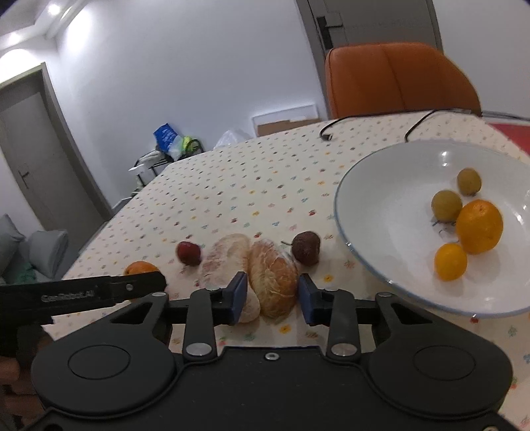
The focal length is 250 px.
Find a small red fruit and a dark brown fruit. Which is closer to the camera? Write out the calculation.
Small red fruit: pixel (189, 253), depth: about 21.8 cm
Dark brown fruit: pixel (306, 248), depth: about 17.9 cm
Compare the depths: 17.9 < 21.8
Answer: dark brown fruit
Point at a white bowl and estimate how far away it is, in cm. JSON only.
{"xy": [371, 212], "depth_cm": 18.8}
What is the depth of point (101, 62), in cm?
145.1
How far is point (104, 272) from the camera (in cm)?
26.2
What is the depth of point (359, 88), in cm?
47.7
